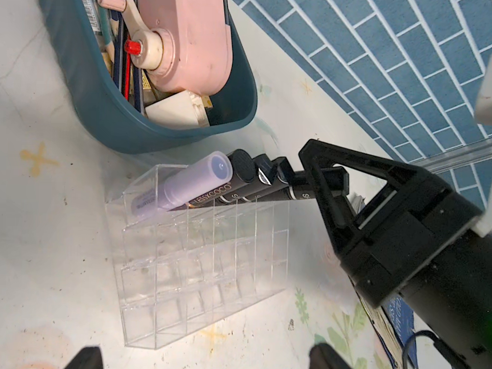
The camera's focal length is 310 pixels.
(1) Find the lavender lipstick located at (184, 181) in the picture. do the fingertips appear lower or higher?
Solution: lower
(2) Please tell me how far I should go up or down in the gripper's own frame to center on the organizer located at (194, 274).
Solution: 0.103 m down
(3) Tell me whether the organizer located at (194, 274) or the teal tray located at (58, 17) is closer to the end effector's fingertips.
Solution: organizer
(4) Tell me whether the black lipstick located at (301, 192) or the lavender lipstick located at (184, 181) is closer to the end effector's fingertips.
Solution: lavender lipstick
